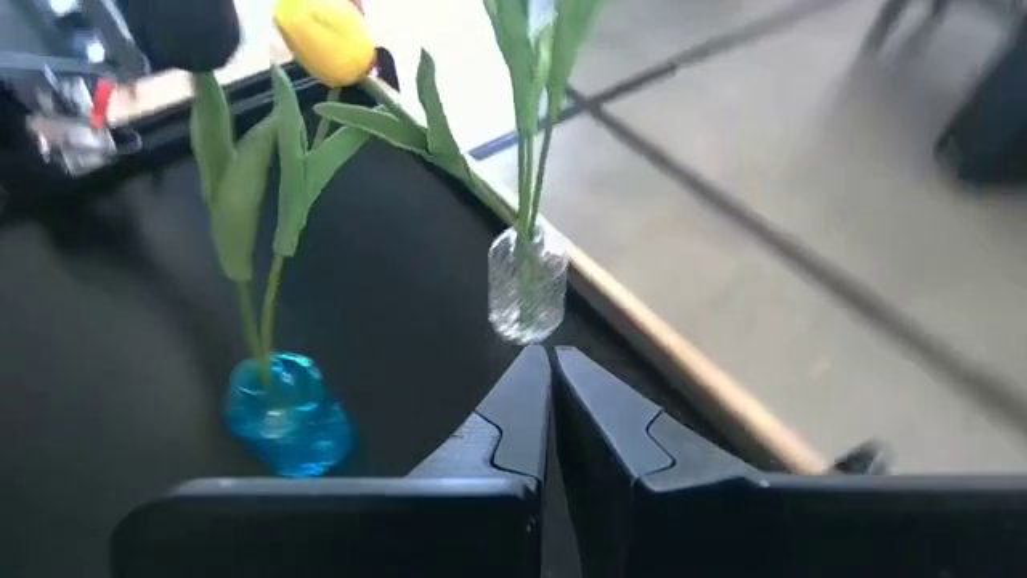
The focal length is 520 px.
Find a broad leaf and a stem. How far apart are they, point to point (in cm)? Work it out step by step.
Broad leaf: at (294, 193), depth ~ 27.1 cm
Stem: at (280, 259), depth ~ 28.4 cm
Offset across the image ~ 3.6 cm
Depth offset = 28.4 - 27.1 = 1.3 cm
Total distance = sqrt(offset across the image**2 + depth offset**2) = sqrt(3.6**2 + 1.3**2) = 3.8 cm
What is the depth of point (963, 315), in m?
1.484
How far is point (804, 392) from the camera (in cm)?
134.6
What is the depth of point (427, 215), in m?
0.552
